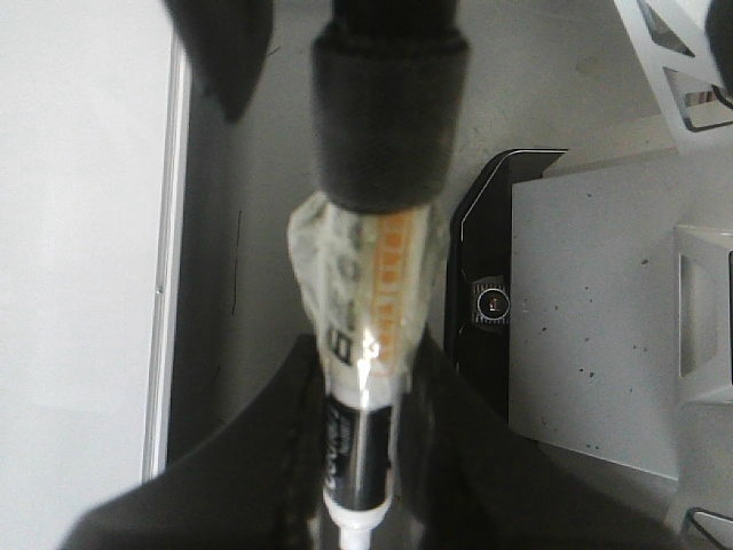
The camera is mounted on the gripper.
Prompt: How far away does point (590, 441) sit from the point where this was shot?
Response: 24.2 inches.

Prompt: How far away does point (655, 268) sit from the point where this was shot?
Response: 20.6 inches.

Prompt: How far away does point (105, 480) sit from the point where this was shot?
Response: 14.6 inches.

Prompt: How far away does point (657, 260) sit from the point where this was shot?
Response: 20.6 inches.

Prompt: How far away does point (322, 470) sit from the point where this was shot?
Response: 4.1 inches.

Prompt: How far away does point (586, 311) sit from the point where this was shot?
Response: 24.9 inches.

